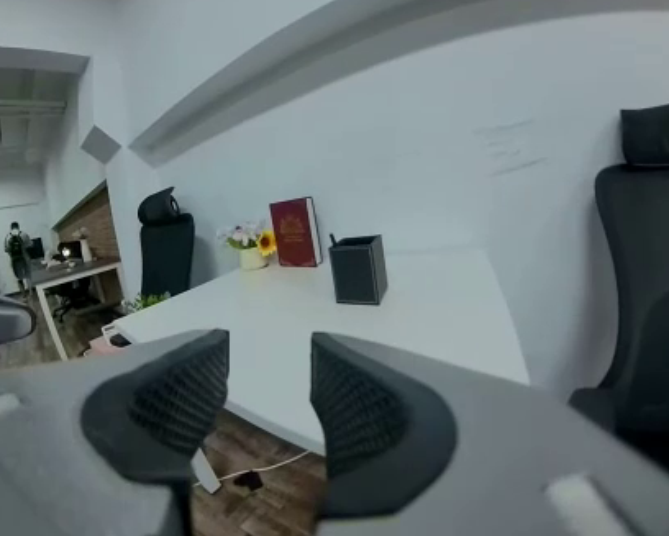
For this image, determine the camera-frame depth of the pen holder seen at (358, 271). 476 millimeters
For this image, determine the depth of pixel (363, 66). 590 millimeters
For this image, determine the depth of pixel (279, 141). 775 millimeters
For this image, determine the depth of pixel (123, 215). 1114 millimeters
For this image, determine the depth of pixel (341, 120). 676 millimeters
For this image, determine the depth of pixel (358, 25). 536 millimeters
